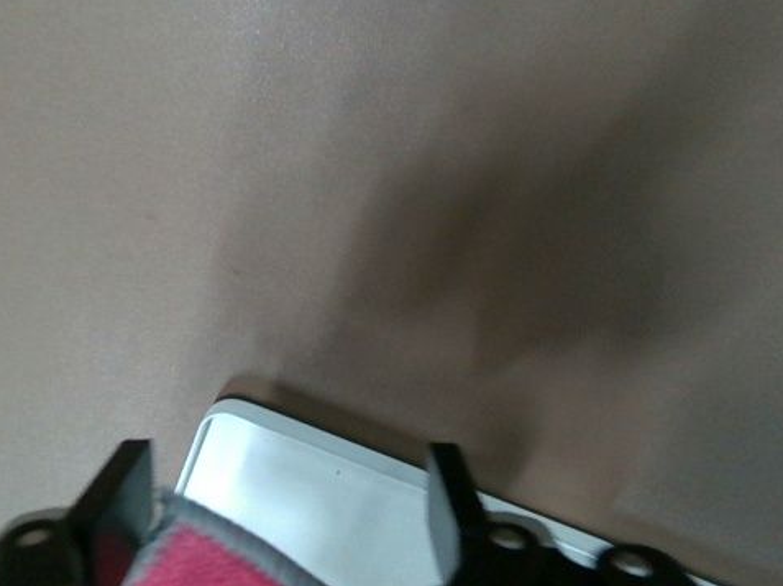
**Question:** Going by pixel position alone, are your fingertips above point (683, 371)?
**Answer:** No.

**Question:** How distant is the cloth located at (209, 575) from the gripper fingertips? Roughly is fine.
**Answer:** 4cm.

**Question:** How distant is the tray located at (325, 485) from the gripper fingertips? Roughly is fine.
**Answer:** 7cm.

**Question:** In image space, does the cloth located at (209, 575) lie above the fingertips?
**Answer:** No.

